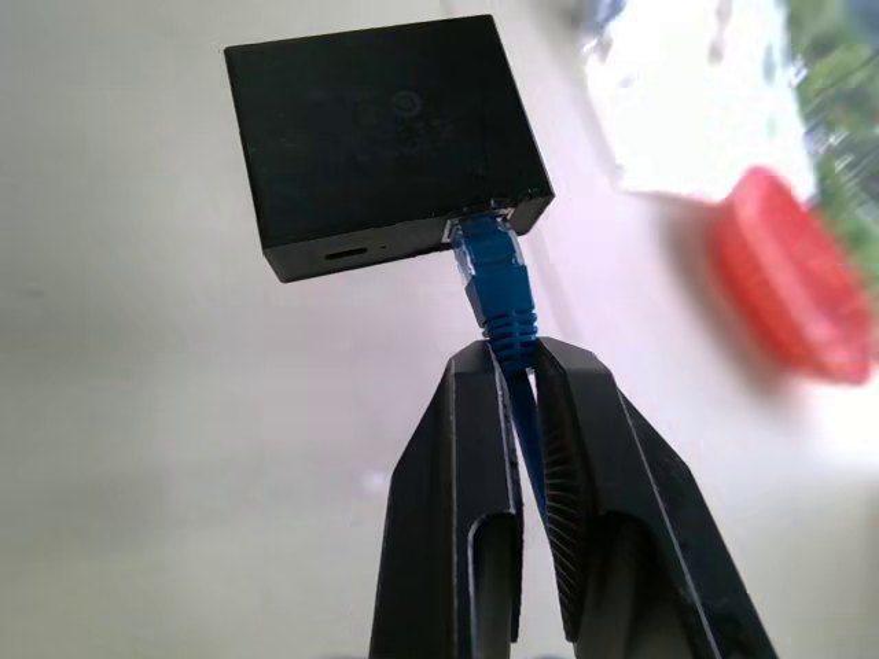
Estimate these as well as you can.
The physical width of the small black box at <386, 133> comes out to 5.2 cm.
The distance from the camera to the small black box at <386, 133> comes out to 9.8 cm.
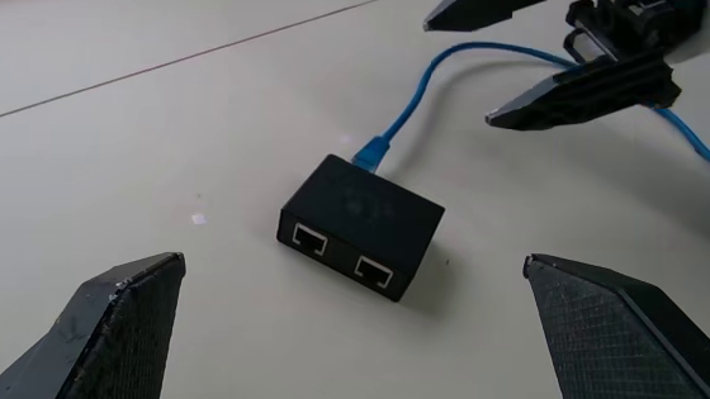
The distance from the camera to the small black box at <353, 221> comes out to 20.6 cm.
